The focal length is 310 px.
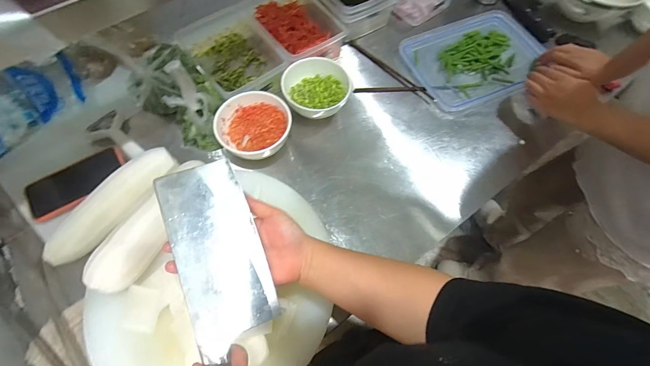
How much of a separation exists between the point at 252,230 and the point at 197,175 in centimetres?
9.1

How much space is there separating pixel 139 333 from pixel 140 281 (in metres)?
0.071

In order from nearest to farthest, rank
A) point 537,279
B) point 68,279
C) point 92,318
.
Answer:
point 92,318, point 68,279, point 537,279

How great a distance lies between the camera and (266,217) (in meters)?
0.356

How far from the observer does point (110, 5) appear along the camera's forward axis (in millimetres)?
622

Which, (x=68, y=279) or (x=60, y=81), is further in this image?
(x=60, y=81)

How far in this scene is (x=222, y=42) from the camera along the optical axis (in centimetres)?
71.1

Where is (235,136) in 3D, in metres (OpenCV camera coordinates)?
(-0.171, -0.089, 0.585)

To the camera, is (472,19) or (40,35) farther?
(472,19)

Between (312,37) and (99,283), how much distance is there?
2.085ft

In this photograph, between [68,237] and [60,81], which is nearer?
[68,237]

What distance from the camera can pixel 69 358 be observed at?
1.478ft

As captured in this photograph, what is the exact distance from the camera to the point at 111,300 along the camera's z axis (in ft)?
1.472

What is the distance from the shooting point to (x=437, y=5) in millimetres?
771

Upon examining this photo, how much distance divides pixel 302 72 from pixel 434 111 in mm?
295

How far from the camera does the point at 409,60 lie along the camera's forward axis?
70.2cm

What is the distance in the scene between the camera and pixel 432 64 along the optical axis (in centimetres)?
70.2

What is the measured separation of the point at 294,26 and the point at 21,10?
0.515 metres

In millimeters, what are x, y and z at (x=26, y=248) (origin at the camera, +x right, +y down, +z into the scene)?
(-515, 113, 527)

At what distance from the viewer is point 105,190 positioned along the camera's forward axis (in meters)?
0.500

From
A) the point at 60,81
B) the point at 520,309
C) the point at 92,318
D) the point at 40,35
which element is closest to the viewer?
the point at 520,309

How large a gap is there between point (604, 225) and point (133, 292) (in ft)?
2.761

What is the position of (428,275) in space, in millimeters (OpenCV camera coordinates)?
(108, 97, 321)
